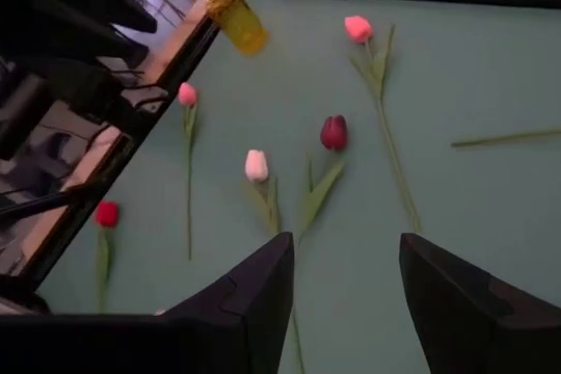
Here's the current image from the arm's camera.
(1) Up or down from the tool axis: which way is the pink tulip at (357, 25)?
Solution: up
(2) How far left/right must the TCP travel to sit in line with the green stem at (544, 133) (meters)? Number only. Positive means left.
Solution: -0.216
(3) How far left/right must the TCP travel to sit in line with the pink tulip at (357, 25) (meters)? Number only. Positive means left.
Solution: -0.045
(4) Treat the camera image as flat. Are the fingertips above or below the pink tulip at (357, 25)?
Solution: Below.
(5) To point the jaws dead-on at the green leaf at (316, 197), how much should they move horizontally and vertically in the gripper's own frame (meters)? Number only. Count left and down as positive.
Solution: [0.013, 0.100]
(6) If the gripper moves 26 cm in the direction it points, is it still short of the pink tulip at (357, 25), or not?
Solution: Yes.
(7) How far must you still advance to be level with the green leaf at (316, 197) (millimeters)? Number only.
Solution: 286
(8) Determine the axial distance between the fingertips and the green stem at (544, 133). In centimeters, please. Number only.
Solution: 23.8
